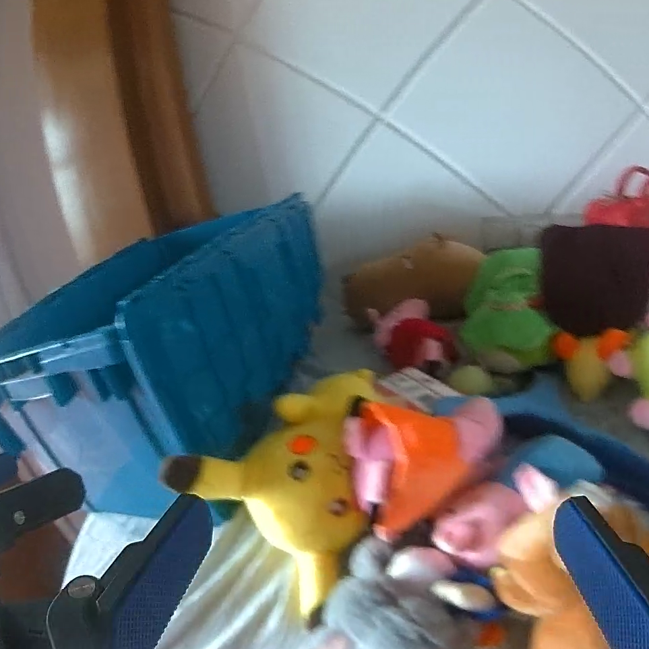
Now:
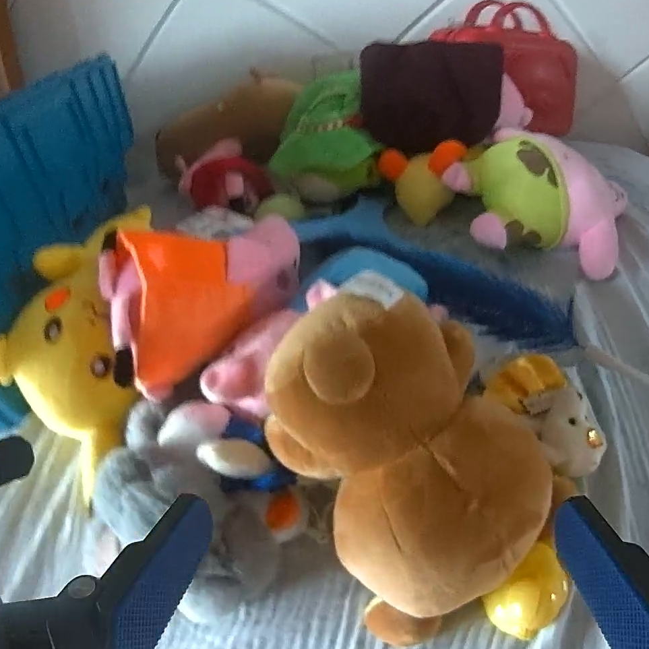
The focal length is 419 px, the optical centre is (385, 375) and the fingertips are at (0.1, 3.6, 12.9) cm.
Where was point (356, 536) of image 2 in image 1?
out of view
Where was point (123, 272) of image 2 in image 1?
[373, 439]
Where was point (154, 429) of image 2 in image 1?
[383, 564]
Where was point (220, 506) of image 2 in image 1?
[450, 629]
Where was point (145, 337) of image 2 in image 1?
[399, 499]
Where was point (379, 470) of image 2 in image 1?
[578, 610]
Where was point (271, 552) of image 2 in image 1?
out of view
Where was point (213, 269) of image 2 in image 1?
[448, 448]
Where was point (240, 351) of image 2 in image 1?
[462, 514]
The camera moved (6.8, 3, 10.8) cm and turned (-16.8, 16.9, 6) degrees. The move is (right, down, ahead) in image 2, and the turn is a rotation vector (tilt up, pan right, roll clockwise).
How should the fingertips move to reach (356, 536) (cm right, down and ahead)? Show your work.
Match in image 1: out of view, so can't triangulate
Depth by eye ≈ 19.2 cm
Right of the camera ≈ -1.4 cm
Down from the camera ≈ 7.8 cm
From the fingertips = (right, down, depth) − fingertips = (-1.4, 7.8, 19.2) − (0.1, 3.6, 12.9) = (-1.5, 4.2, 6.3) cm
Between the fingers? no
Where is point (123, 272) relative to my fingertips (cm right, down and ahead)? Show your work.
Match in image 1: (373, 439)
Lens distortion: too large to triangulate
Depth by eye ≈ 25.1 cm
Right of the camera ≈ -18.8 cm
Down from the camera ≈ -7.4 cm
From the fingertips = (right, down, depth) − fingertips = (-18.8, -7.4, 25.1) − (0.1, 3.6, 12.9) = (-18.9, -11.0, 12.2) cm
Between the fingers? no
